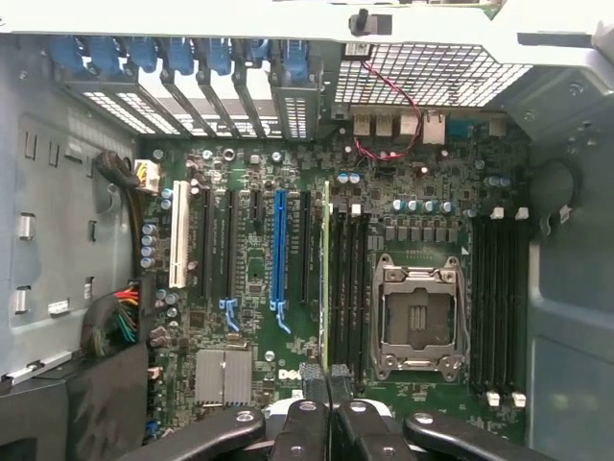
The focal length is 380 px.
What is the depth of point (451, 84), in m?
0.244
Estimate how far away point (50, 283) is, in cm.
21.6
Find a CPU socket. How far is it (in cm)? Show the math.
Pixel: (418, 321)
Edges: (418, 369), (420, 267)
Size in pixels = √((420 - 418)² + (369 - 267)²) = 102 px
Real size ≈ 8.3 cm
Distance = focal length × real size / size in pixels = 380 × 8.3 / 102 = 30.9 cm
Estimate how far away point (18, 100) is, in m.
0.188
